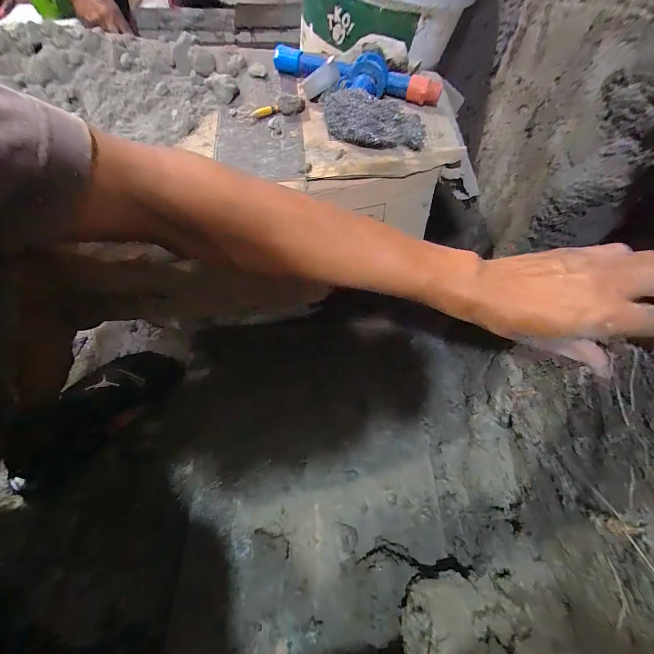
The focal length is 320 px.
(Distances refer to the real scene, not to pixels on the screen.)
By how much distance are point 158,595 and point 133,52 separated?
0.70 meters

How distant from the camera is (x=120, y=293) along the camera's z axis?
34.8 centimetres

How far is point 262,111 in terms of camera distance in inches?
14.09

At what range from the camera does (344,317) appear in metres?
0.63

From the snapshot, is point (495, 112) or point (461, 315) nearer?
point (461, 315)

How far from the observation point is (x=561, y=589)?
0.36 meters

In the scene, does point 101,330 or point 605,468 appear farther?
point 101,330

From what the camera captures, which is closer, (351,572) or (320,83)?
(320,83)

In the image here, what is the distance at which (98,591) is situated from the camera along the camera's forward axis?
415mm

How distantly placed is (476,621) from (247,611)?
0.28 meters

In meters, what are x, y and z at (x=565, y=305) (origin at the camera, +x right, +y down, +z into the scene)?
(0.164, -0.015, 0.216)

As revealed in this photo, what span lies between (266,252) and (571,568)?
46.4 centimetres

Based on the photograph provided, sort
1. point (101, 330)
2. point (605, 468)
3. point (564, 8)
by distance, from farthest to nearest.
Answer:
point (101, 330) > point (564, 8) > point (605, 468)

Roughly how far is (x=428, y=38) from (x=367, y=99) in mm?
316

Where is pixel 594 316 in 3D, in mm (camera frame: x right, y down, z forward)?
(176, -7, 206)

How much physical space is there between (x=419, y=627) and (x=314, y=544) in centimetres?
15.8

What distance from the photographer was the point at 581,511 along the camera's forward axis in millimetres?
337

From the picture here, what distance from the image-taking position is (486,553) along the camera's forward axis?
1.386 feet

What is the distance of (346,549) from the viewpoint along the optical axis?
46.2 centimetres

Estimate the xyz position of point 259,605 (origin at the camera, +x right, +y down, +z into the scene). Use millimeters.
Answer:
(-88, 366, 424)

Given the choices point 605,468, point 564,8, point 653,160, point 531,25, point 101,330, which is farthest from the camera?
point 101,330

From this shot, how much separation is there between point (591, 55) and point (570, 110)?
1.89 inches

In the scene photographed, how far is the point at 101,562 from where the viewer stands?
1.426ft
